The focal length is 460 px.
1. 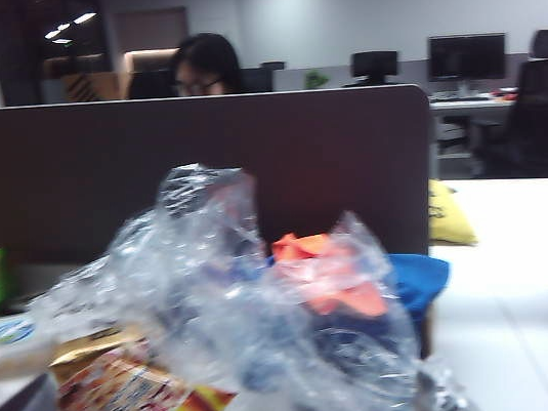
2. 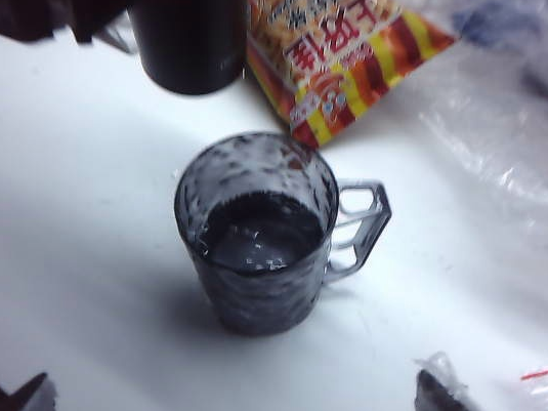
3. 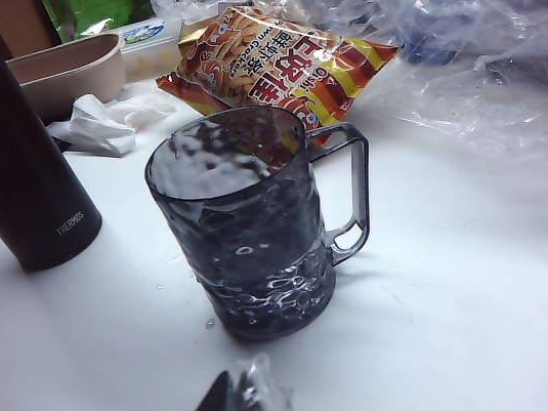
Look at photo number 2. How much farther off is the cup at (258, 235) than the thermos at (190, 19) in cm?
8.3
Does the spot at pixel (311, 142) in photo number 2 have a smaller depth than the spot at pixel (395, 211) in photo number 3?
No.
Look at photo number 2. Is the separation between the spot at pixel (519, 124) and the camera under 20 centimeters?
No.
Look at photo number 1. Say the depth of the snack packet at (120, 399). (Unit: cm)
47.6
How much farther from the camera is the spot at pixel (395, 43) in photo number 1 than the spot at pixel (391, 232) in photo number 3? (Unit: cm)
437.7
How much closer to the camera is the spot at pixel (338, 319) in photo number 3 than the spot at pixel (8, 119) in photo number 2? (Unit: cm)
12.6
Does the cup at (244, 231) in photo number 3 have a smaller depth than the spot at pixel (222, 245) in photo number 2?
Yes.
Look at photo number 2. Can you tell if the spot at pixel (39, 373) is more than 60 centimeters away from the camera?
No.
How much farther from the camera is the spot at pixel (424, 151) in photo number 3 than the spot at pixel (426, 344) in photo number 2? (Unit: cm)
5.8
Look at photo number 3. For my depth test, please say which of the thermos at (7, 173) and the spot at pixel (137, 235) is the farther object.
spot at pixel (137, 235)
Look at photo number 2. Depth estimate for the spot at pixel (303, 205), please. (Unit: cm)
27.1
